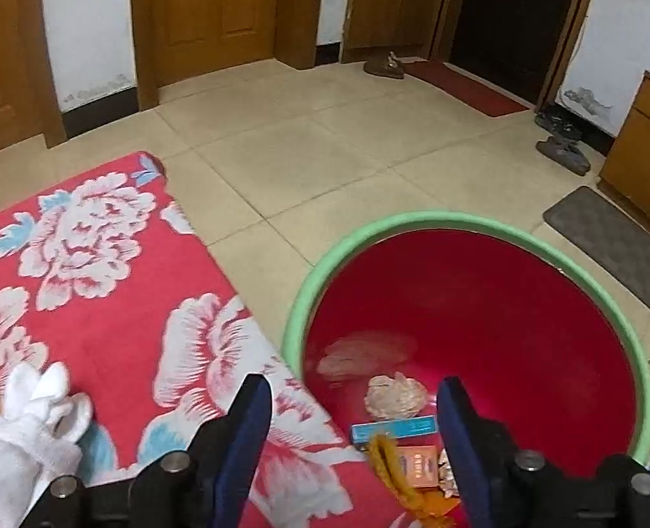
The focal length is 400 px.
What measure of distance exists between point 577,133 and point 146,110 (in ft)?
7.032

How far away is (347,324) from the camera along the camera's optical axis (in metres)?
0.319

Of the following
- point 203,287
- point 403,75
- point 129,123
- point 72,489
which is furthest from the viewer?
point 403,75

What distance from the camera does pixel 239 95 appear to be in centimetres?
171.7

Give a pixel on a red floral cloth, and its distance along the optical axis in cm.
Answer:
[135, 320], 20.5 cm

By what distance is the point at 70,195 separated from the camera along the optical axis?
0.915 feet

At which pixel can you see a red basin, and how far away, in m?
[495,307], 0.333 m

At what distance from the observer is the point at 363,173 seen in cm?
131.8

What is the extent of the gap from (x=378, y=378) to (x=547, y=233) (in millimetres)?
1028

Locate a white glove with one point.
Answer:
(27,438)

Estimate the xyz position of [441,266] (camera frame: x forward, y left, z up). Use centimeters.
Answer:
(31.9, -9.5, -0.2)

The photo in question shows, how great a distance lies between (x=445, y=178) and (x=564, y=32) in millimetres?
1330

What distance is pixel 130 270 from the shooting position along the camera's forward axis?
229 mm

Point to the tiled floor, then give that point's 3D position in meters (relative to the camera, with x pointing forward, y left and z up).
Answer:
[364, 163], at (1.361, -0.134, 0.350)

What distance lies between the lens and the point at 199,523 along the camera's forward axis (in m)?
0.063

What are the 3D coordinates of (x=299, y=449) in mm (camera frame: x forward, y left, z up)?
(164, 12, -81)

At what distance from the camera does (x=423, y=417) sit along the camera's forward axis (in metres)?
0.390

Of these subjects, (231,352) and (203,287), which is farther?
(203,287)

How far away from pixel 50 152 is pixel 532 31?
8.486 feet

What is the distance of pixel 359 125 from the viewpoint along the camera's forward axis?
1.568 m
